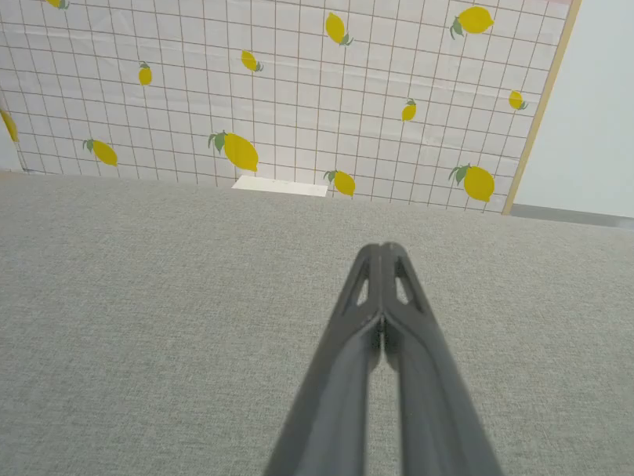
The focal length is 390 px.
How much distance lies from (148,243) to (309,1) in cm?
64.3

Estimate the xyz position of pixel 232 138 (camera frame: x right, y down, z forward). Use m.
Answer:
(-0.199, -0.239, 0.934)

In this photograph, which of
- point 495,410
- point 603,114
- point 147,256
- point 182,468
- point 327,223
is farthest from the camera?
point 603,114

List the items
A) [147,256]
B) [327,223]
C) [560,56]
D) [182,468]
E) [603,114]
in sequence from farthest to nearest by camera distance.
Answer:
[603,114] > [560,56] > [327,223] > [147,256] > [182,468]

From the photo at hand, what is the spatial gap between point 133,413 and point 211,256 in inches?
5.43

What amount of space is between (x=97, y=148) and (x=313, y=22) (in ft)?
2.03

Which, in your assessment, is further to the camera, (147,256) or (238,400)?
(147,256)

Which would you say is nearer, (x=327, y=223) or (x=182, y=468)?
(x=182, y=468)

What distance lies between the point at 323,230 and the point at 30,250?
238 millimetres

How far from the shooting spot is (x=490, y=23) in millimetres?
720

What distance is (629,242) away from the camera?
40.1 centimetres

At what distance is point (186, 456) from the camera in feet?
0.64

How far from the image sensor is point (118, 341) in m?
0.25

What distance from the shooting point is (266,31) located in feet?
2.61

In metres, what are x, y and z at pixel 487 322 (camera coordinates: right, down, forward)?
(0.125, 0.062, 0.268)

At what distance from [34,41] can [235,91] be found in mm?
445

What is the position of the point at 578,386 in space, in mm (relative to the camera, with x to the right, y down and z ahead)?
(166, 95, 224)

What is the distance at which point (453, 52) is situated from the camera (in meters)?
0.76

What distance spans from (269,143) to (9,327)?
73.4 centimetres

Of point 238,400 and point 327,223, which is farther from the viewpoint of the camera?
point 327,223

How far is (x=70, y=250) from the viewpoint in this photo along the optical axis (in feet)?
1.08

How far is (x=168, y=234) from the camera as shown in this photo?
1.153 feet

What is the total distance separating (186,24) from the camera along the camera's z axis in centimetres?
81.1
